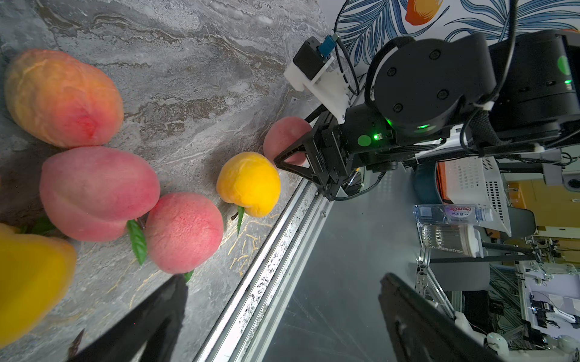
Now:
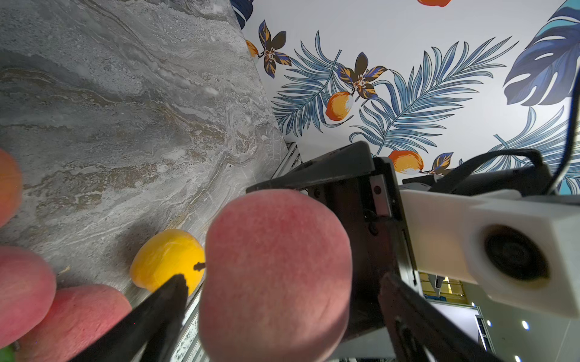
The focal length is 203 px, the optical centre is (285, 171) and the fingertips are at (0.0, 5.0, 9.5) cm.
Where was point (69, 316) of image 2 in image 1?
[172, 208]
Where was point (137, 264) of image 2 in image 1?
[220, 179]
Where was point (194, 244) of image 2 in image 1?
[266, 162]
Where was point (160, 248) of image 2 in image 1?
[236, 164]
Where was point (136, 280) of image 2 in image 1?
[222, 193]
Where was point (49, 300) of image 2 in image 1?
[155, 191]
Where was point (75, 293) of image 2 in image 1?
[175, 194]
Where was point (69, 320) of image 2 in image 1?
[173, 210]
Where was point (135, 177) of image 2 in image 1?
[208, 108]
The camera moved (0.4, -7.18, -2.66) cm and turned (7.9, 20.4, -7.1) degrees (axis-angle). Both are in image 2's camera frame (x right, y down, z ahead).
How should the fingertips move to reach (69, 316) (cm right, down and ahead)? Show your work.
Same point in image 1: (172, 208)
Lens distortion: small
Corrected for the turn = (172, 208) rotated by (-7.9, -20.4, 7.1) degrees = (31, 231)
Parallax in y = 231 - 316 = -85 px
Pixels from centre = 231 - 171 = 60 px
Depth = (focal length * move down - pixels from centre * move ahead) / parallax = (203 * (-7.18) - 60 * (-2.66)) / (-85) = (-1457.54 - (-159.6)) / (-85) = -1297.94 / (-85) = 15.3 cm
Right of the camera: about -16.3 cm
Down from the camera: about 10.3 cm
Offset = (right, down, depth) - fingertips = (-16.3, 10.3, 15.3) - (0.0, 5.0, 9.5) = (-16.3, 5.3, 5.8) cm
Would closing now pinch that exact spot? no
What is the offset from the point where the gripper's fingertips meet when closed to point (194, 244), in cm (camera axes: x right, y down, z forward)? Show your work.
Same point in image 1: (266, 162)
Lens distortion: small, but non-square pixels can throw off triangulation
Depth by eye: about 25.7 cm
Right of the camera: about -11.6 cm
Down from the camera: about 8.6 cm
Offset = (right, down, depth) - fingertips = (-11.6, 8.6, 25.7) - (0.0, 5.0, 9.5) = (-11.6, 3.6, 16.2) cm
Would closing now pinch that exact spot? no
